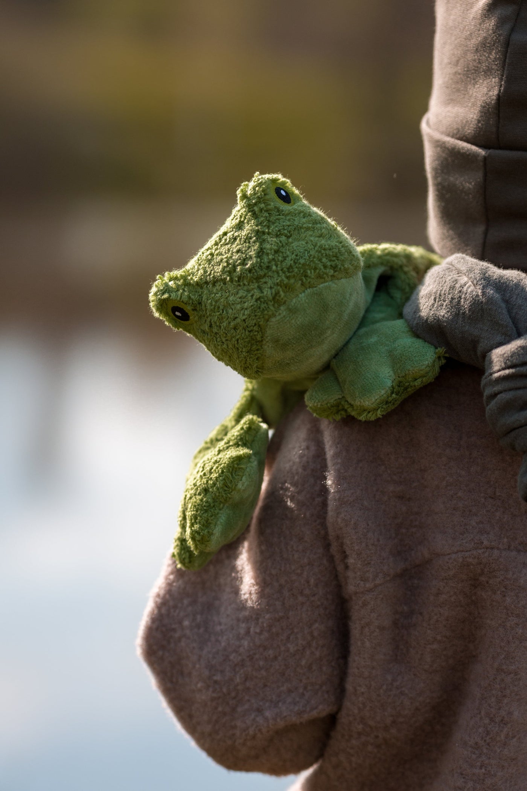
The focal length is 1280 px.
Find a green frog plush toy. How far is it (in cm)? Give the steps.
Pixel: (286, 341)
Opposite edges: (194, 565), (333, 224)
Apparent size = √((333 − 194)² + (565 − 224)²) = 368 px
Real size ≈ 20.0 cm
Depth = focal length × real size ÷ apparent size = 1280 × 20.0 ÷ 368 = 69.6 cm
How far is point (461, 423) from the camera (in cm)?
71.2
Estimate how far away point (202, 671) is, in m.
0.76
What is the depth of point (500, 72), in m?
0.70
